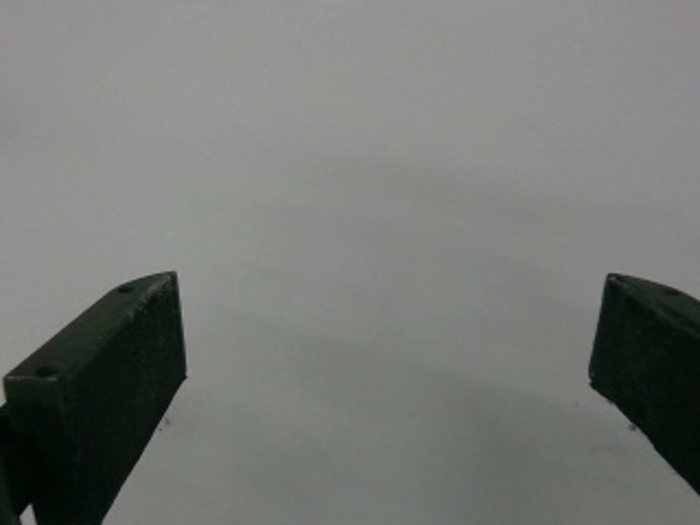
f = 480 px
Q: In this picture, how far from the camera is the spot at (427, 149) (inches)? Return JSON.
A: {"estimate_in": 6.7}
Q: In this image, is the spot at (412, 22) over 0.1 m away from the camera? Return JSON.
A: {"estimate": true}
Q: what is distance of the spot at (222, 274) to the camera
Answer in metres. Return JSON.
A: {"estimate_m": 0.141}
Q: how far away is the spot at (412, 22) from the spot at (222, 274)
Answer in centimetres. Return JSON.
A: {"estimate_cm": 14.8}
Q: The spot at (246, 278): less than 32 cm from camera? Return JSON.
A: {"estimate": true}
